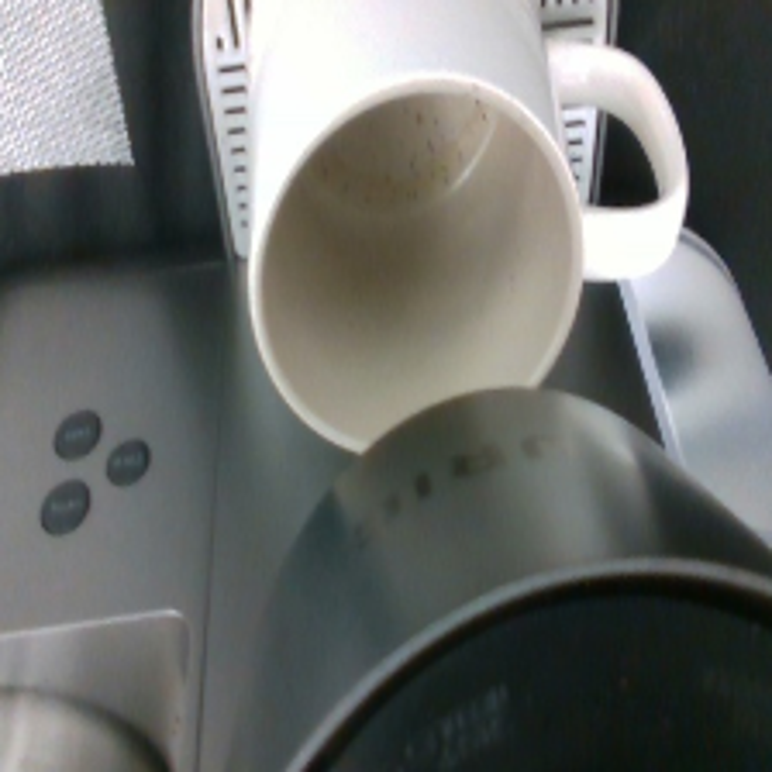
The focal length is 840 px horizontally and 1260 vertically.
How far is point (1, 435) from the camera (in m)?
0.303
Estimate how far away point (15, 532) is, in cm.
27.9
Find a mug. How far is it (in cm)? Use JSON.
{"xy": [422, 232], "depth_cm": 31.5}
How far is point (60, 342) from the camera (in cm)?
32.5
